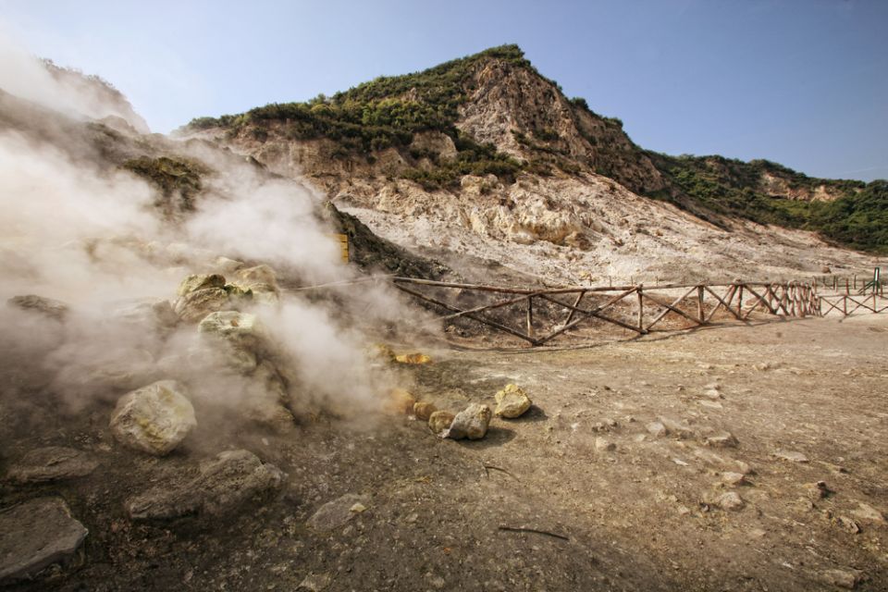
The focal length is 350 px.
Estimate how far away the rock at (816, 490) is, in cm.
215.6
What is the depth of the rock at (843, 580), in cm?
158.3
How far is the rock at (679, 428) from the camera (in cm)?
296.5
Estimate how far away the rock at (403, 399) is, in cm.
337.9
